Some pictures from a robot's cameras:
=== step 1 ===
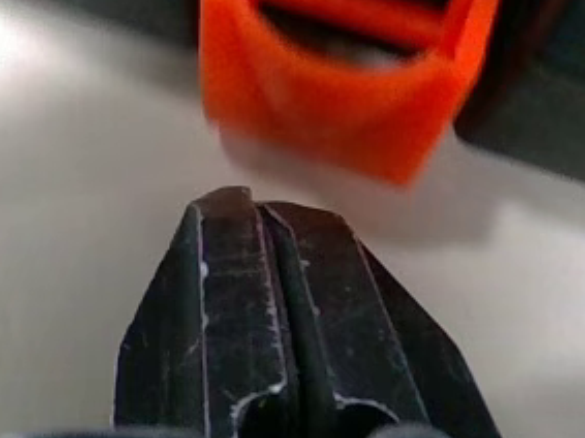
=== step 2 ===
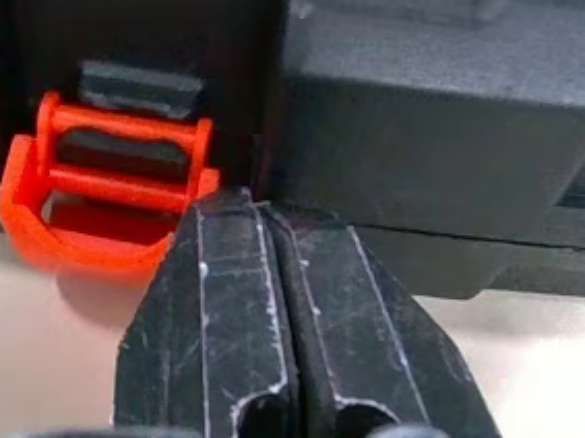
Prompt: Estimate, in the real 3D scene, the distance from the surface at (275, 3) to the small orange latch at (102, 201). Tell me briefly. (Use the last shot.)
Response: Around 1.4 inches, point to point.

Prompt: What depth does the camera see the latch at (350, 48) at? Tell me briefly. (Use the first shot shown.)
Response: Approximately 3.6 inches.

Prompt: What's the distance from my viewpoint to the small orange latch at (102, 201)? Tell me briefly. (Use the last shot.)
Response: About 4.2 inches.

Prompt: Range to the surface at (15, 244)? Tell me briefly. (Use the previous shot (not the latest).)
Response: Maybe 4.2 inches.

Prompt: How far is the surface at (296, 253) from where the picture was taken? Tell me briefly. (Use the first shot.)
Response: Looks like 3.1 inches.

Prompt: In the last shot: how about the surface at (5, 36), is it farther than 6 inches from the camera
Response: No

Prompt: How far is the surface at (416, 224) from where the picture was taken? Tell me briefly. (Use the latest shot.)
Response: The camera is 4.2 inches from the surface at (416, 224).

